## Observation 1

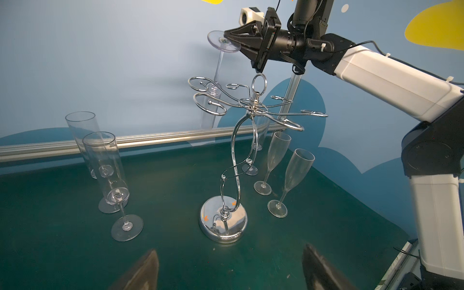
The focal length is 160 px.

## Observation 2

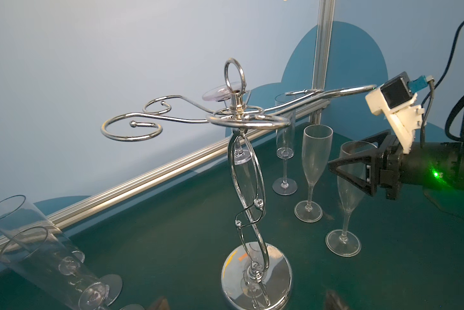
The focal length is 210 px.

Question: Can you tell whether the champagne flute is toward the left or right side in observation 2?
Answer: right

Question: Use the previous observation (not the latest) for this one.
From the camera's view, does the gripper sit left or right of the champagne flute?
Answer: left

